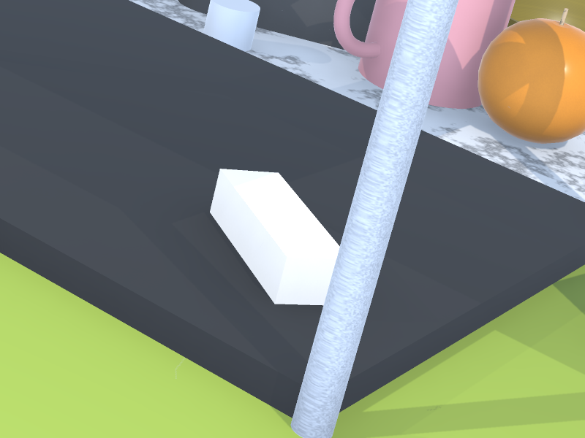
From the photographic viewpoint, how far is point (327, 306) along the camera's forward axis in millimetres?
543

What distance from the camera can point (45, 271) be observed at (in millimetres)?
626

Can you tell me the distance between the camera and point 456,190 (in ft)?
2.592

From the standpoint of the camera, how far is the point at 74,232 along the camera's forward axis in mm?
638

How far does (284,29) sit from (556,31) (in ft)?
0.651

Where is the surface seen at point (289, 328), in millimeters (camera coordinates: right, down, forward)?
(-1, 43, 605)

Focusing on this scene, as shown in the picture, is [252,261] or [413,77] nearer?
[413,77]

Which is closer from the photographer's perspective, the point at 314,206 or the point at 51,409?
the point at 51,409

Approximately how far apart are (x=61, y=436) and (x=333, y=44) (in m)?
0.540

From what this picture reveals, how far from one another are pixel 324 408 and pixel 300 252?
8.5cm

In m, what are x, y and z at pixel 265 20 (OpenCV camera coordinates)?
(-0.018, -0.133, 1.016)

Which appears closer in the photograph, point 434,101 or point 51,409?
point 51,409

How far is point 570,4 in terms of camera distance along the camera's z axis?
3.613 ft

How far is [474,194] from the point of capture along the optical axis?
79.1cm

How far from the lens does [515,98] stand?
897 millimetres

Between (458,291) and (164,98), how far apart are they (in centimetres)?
22.0

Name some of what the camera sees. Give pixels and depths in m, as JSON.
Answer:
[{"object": "block", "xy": [275, 236], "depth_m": 0.629}]

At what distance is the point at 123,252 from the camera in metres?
0.632
